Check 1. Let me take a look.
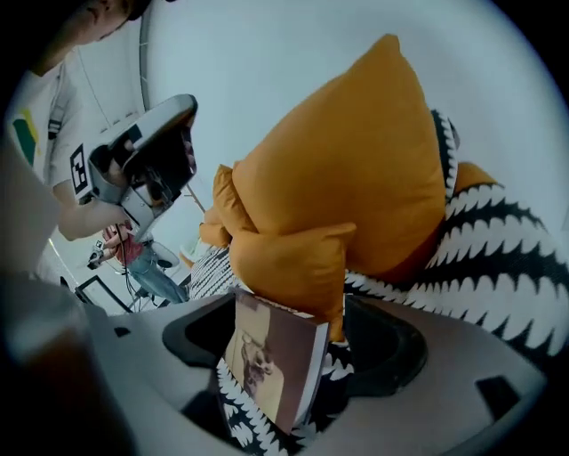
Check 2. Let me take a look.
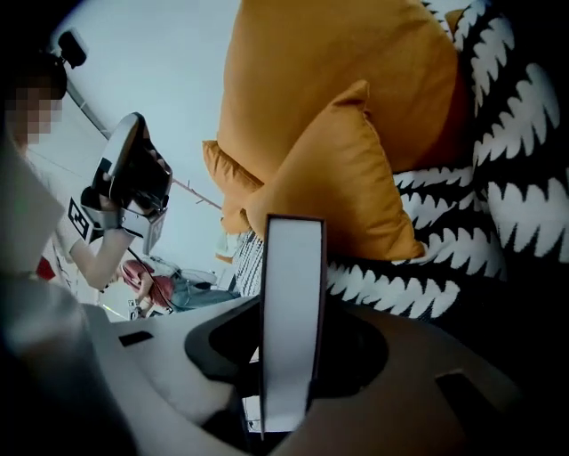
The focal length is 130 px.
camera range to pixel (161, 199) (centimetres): 17
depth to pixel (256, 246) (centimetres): 70
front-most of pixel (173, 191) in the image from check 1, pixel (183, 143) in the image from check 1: pixel (183, 143) in the image from check 1
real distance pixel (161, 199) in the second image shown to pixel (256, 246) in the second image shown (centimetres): 55
